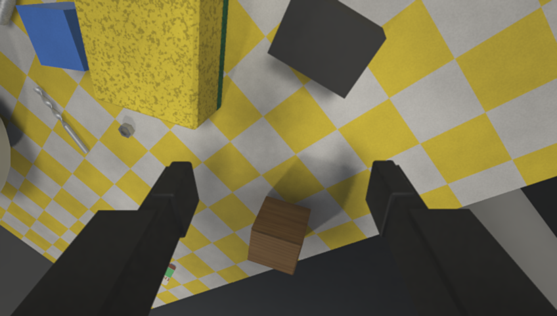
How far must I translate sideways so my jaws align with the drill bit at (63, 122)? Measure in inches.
Maybe 7.0 in to the left.
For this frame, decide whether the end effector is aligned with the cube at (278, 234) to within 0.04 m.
No.
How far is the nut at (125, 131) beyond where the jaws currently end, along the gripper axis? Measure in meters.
Approx. 0.095 m.
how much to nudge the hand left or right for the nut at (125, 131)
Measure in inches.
4.8 in to the left.
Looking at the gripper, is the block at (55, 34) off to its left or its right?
From what I can see, left.
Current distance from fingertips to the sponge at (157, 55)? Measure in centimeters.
Distance is 8.7 cm.
